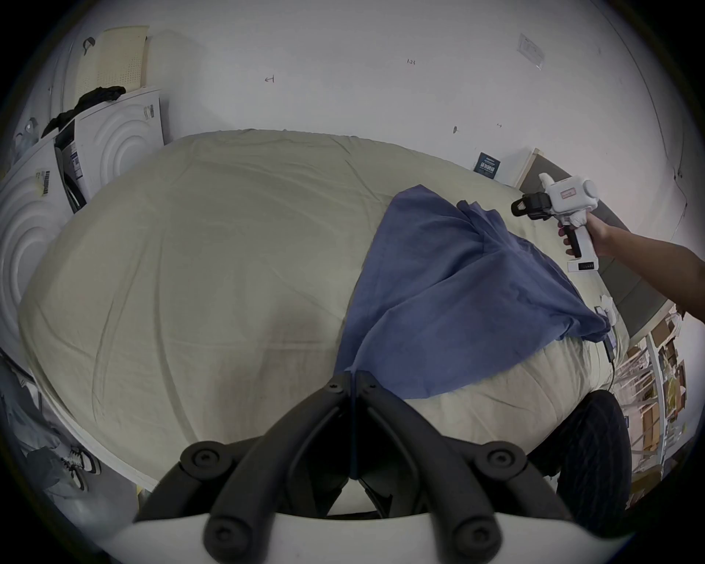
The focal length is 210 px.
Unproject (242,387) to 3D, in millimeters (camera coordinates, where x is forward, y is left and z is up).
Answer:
(150, 95, -90)

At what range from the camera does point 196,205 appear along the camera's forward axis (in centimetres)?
28.2

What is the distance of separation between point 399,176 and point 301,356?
1.719 feet

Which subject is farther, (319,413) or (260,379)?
(260,379)

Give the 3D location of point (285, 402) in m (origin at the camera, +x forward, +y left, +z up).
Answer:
(0.152, 0.056, -0.101)

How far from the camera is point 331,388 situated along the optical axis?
0.291 feet

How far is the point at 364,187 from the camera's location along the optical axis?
410 millimetres

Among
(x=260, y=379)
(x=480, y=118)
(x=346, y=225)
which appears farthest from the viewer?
(x=480, y=118)

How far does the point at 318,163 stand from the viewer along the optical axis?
18.35 inches

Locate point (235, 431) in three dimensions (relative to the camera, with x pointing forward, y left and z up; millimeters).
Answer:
(124, 95, -121)

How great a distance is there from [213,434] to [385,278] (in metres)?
0.24

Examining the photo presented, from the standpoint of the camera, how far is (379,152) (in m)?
0.67

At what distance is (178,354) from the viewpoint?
0.15 m

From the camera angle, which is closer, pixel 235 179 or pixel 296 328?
pixel 296 328

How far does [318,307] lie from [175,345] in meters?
0.16

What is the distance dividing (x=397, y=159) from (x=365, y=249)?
1.829ft

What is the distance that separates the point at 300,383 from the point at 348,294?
0.11 metres

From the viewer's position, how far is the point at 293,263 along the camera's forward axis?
24.3 centimetres

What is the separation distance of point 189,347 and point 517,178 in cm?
173.3

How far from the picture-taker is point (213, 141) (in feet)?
1.85

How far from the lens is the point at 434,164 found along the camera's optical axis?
2.474ft

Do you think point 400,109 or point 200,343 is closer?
point 200,343

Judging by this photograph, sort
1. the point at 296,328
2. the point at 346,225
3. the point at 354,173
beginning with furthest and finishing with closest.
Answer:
1. the point at 354,173
2. the point at 346,225
3. the point at 296,328
